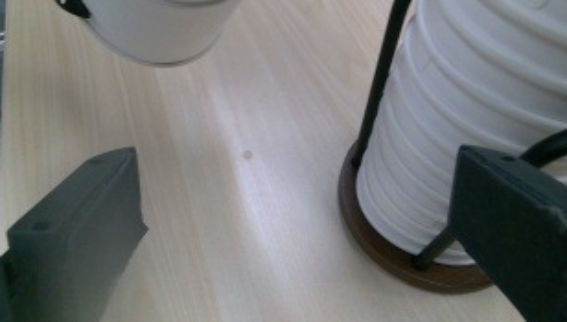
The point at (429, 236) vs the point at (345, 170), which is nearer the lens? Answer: The point at (429, 236).
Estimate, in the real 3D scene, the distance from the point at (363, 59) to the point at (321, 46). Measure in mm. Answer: 34 mm.
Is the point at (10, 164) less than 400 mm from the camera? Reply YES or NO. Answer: YES.
